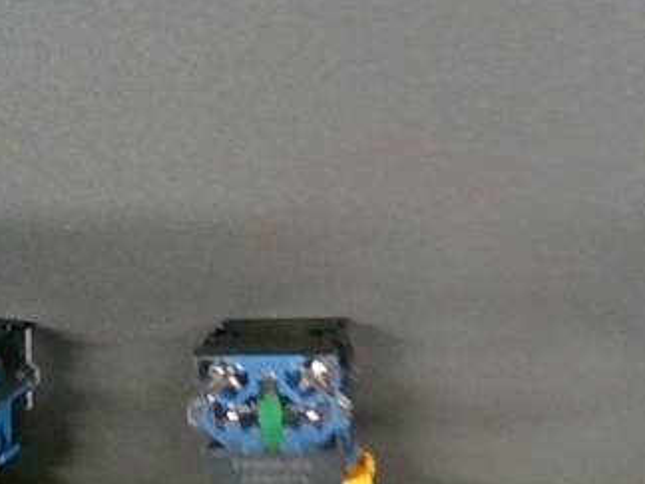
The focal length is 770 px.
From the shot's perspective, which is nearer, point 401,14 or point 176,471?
point 401,14

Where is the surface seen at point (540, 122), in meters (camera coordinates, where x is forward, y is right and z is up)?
(0.182, 0.052, 0.028)

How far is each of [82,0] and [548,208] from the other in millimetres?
120

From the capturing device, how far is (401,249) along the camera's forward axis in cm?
19.3

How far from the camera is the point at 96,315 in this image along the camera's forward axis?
0.678 ft

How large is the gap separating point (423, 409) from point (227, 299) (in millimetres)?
59

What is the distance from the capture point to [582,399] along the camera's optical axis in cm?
19.5

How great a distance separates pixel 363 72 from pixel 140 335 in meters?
0.089

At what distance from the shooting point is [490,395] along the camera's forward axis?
0.651ft

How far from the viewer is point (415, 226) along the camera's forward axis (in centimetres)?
19.1

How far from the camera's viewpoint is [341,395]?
181 mm

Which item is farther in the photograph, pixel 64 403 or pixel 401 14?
pixel 64 403

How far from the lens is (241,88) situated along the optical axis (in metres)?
0.189

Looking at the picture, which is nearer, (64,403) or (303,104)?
(303,104)

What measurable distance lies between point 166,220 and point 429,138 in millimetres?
69

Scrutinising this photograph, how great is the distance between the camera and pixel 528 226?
0.616 ft

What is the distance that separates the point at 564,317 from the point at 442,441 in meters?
0.047

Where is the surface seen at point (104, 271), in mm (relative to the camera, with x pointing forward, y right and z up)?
(204, -56, -8)

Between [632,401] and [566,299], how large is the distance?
0.034 metres

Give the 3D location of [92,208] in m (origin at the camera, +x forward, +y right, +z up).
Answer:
(0.200, -0.058, 0.008)

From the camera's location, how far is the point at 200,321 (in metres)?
0.204
